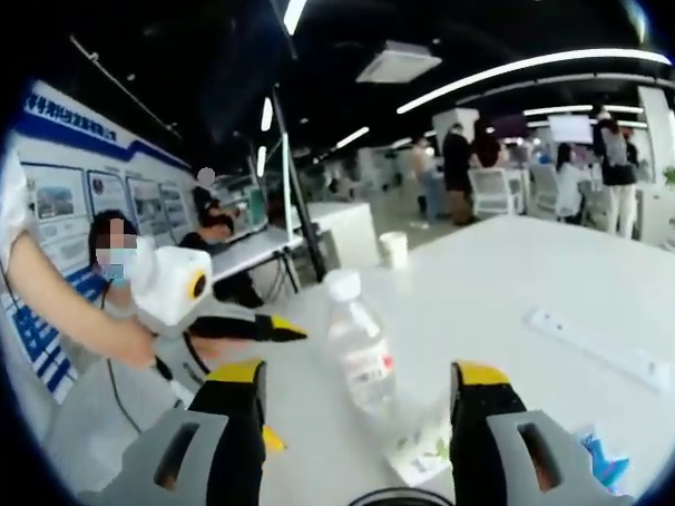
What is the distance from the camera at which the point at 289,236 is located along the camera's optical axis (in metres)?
0.516

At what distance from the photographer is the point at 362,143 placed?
14.454 feet

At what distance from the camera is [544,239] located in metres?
0.508

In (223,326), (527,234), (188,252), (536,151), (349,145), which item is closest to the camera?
(188,252)

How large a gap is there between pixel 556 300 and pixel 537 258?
198 millimetres

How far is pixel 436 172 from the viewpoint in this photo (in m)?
3.413

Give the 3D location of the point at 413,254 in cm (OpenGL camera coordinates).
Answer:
(22.5, -0.4, -67.4)

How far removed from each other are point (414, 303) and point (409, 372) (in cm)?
17.8

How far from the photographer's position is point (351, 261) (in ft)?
6.825

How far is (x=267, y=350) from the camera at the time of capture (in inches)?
16.12

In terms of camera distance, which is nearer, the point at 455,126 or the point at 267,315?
the point at 267,315

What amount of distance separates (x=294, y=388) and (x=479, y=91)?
483.3cm

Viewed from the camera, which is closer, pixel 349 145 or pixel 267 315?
pixel 267 315

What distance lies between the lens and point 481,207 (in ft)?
7.493

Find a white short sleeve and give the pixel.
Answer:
(10,201)

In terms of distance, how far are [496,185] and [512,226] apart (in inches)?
72.52

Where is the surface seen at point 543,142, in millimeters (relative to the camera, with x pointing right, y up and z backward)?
(2926, 1678, -2153)

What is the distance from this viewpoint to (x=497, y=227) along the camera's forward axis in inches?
27.53
